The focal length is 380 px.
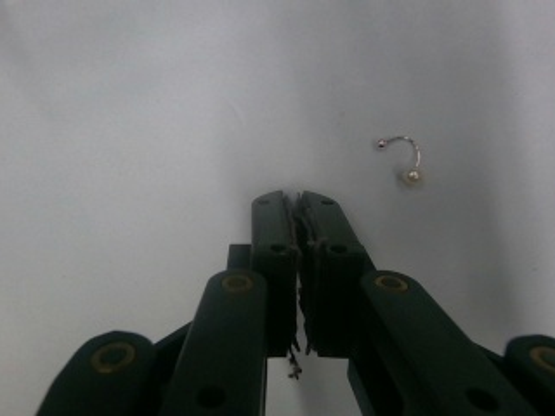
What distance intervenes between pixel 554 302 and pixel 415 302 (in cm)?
8.4

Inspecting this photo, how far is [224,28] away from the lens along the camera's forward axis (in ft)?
0.323

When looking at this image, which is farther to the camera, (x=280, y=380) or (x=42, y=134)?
(x=280, y=380)

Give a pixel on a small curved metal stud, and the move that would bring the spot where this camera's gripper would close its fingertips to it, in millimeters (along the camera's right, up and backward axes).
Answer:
(413, 175), offset (37, 18, 2)

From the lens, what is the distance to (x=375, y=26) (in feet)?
0.334

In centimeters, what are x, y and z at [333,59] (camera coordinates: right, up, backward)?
(1.5, 4.0, -10.3)

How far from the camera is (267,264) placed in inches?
2.93

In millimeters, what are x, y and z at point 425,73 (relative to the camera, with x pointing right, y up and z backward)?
(40, 37, -106)

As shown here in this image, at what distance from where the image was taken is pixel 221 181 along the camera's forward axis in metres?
0.106

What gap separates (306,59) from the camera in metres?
0.102

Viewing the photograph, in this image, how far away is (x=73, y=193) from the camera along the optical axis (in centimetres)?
10.3

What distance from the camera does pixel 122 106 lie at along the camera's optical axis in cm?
10.0

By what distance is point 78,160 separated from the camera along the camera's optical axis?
10.2 centimetres

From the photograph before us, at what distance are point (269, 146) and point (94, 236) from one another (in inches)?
2.25

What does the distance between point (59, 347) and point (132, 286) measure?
31 mm

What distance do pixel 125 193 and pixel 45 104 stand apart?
32 mm
